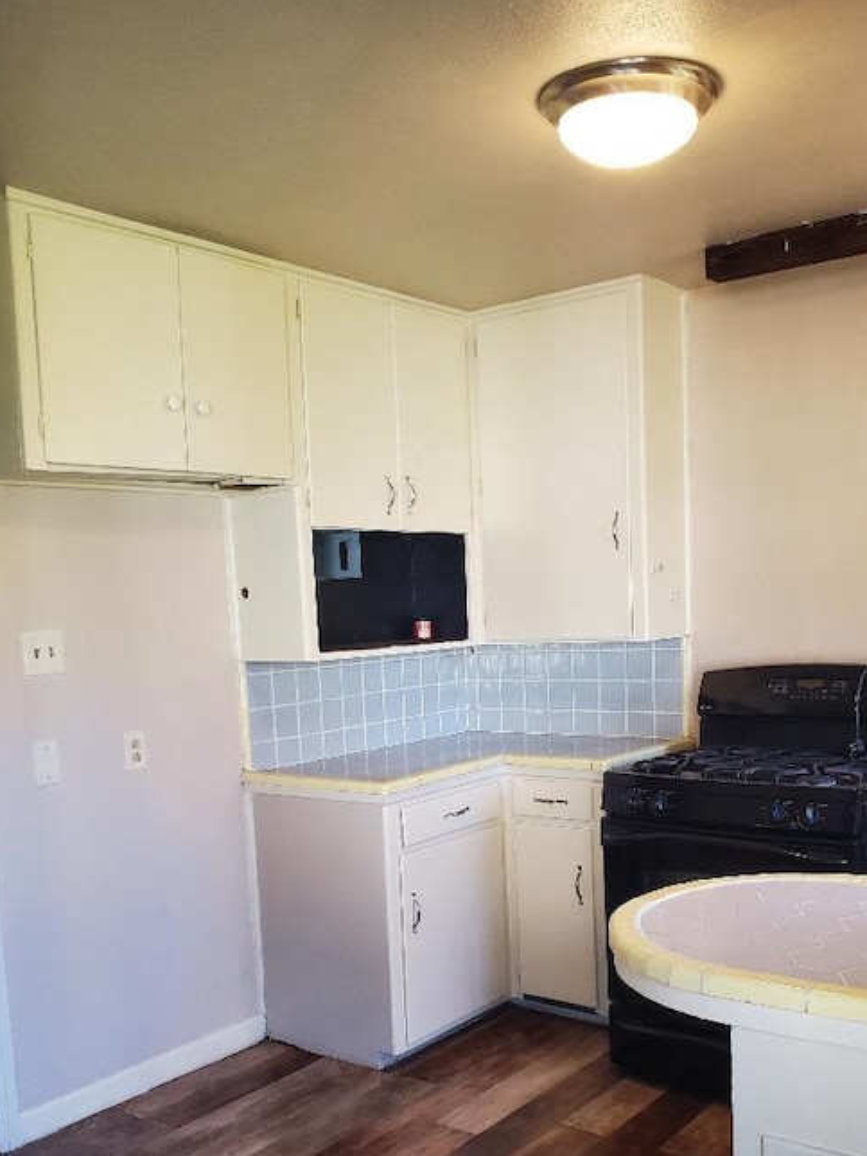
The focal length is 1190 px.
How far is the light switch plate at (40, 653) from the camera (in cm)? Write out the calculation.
Opposite edges: (42, 630), (42, 676)
Real span ≈ 12.3 cm
Span in pixels = 676 - 630 = 46 px
Depth = focal length · real span / span in pixels = 1190 · 12.3 / 46 = 318.2 cm
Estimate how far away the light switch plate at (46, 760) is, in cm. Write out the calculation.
Opposite edges: (44, 739), (48, 787)
Real span ≈ 13.0 cm
Span in pixels = √((48 - 44)² + (787 - 739)²) = 48 px
Depth = focal length · real span / span in pixels = 1190 · 13.0 / 48 = 322.3 cm
